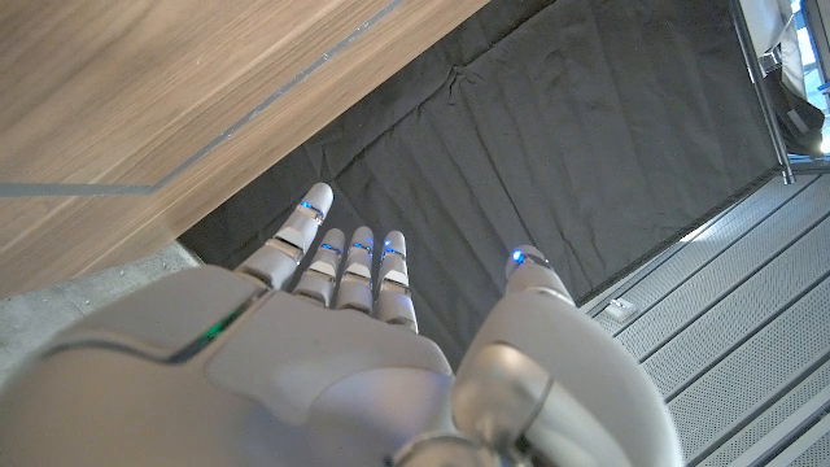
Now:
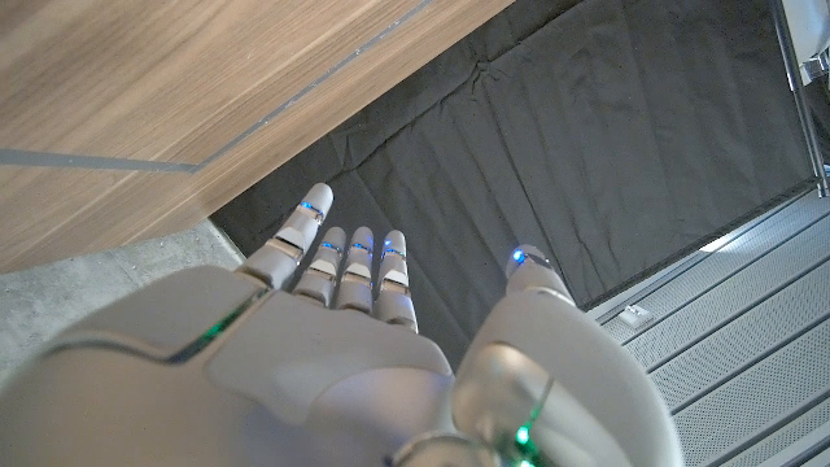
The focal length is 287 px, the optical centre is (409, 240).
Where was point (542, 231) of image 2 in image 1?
[527, 232]
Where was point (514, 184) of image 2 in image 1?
[496, 187]
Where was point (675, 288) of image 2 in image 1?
[655, 279]
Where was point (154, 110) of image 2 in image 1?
[86, 127]
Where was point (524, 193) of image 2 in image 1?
[507, 196]
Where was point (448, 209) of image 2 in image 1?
[431, 216]
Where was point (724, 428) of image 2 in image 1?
[710, 416]
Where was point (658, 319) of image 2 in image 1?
[642, 311]
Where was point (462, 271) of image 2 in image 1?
[449, 278]
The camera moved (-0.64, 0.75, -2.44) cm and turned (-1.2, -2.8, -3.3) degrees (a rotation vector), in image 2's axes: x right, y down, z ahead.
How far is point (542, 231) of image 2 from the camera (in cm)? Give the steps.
Match in image 1: (527, 232)
Lens distortion: small
Corrected for the turn = (527, 232) rotated by (1.2, 2.8, 3.3) degrees = (544, 233)
Shift in x = 544 - 542 = 2 px, too small to triangulate
Estimated depth ≈ 88.2 cm
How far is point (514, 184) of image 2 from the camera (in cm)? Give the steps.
Match in image 1: (496, 187)
Lens distortion: small
Corrected for the turn = (496, 187) rotated by (1.2, 2.8, 3.3) degrees = (515, 185)
Shift in x = 515 - 514 = 1 px, too small to triangulate
Estimated depth ≈ 83.3 cm
